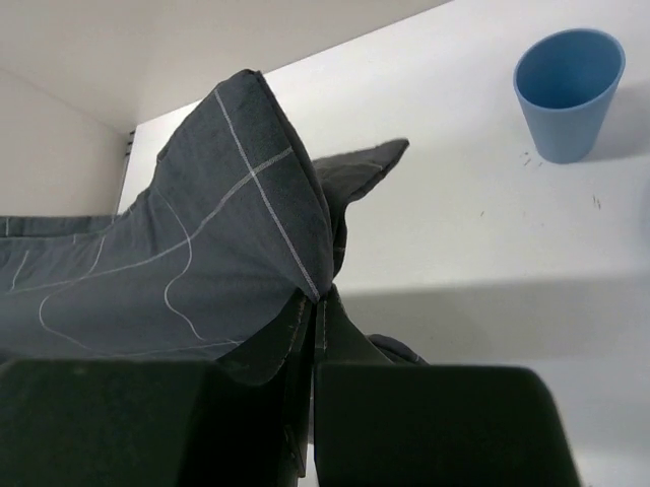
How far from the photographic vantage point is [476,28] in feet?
1.845

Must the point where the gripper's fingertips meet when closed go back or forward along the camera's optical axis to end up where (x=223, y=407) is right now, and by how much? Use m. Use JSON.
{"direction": "back", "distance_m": 0.109}

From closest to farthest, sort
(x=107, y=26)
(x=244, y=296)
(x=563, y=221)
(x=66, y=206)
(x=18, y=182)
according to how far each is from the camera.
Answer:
(x=244, y=296) < (x=563, y=221) < (x=107, y=26) < (x=18, y=182) < (x=66, y=206)

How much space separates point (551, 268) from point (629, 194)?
0.355ft

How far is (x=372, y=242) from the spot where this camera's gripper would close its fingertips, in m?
0.395

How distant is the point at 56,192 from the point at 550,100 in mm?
914

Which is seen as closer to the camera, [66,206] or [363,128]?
[363,128]

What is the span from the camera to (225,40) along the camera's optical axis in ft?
2.297

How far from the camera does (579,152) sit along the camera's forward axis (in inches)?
16.73

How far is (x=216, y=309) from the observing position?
0.577ft

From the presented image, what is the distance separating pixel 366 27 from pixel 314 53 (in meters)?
0.107

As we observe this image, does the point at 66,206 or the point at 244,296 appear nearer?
the point at 244,296

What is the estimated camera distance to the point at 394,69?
61.1cm

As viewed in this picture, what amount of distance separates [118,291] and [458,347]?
0.357m

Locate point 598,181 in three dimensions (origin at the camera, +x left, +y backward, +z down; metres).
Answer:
(-0.287, -0.428, -0.065)

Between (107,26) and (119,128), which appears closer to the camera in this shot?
(107,26)

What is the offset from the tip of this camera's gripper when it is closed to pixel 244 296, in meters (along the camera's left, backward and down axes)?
(0.031, -0.014, 0.004)

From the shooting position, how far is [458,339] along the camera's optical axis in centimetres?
44.8

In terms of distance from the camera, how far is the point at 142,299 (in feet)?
0.665

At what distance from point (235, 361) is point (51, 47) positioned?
0.898 meters

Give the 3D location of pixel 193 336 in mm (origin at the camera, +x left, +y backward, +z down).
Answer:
(69, -194, 47)

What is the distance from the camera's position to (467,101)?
534 mm

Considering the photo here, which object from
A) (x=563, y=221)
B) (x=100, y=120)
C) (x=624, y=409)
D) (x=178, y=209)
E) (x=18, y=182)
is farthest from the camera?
(x=100, y=120)

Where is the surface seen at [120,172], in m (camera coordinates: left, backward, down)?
(0.519, -0.962, -0.164)

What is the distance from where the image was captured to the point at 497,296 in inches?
17.49

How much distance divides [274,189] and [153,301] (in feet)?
0.372

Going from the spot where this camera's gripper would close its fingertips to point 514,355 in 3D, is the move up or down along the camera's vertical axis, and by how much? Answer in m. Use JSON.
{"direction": "down", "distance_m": 0.103}
